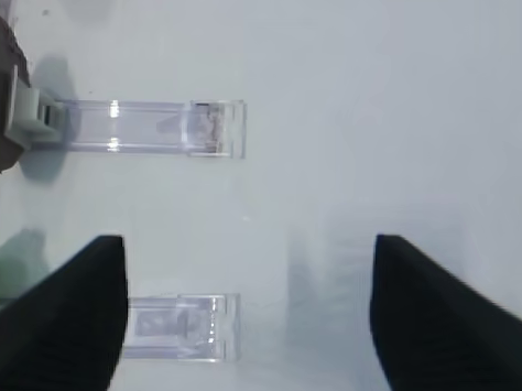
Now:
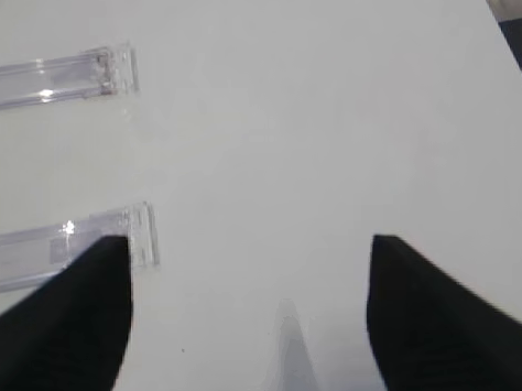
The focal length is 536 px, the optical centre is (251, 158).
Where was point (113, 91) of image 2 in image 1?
[218, 154]
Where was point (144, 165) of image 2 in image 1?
[238, 248]
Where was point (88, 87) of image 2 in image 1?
[193, 146]
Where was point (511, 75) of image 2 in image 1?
out of view
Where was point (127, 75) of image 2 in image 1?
[234, 136]
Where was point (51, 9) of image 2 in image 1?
[164, 36]
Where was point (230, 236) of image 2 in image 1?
[313, 348]
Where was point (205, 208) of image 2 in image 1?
[292, 311]
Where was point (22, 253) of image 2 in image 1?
hidden
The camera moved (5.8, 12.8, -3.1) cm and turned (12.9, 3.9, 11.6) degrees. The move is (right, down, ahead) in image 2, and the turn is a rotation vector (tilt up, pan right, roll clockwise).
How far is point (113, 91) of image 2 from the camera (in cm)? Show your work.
In image 1: (218, 154)
Lens distortion: small
Corrected for the turn = (218, 154) rotated by (-12.9, -3.9, -11.6) degrees = (192, 287)
Disparity in y = 287 - 91 = 196 px
Pixels from centre = 287 - 158 = 129 px
Depth = (focal length * move down - pixels from centre * move ahead) / disparity = (536 * 12.8 - 129 * (-3.1)) / 196 = (6860.8 - (-399.9)) / 196 = 7260.7 / 196 = 37.0 cm
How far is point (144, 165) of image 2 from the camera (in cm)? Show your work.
In image 1: (238, 248)
Lens distortion: small
Corrected for the turn = (238, 248) rotated by (-12.9, -3.9, -11.6) degrees = (232, 384)
Disparity in y = 384 - 165 = 219 px
Pixels from centre = 384 - 158 = 226 px
Depth = (focal length * move down - pixels from centre * move ahead) / disparity = (536 * 12.8 - 226 * (-3.1)) / 219 = (6860.8 - (-700.6)) / 219 = 7561.4 / 219 = 34.5 cm
